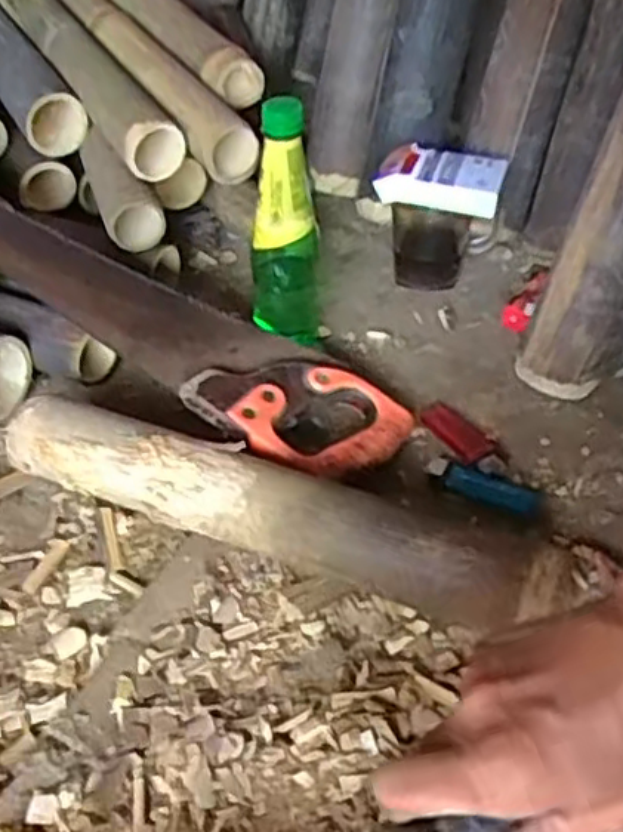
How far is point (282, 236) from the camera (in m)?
0.694
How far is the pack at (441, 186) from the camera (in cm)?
77.1
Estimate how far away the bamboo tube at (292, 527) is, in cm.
61.8
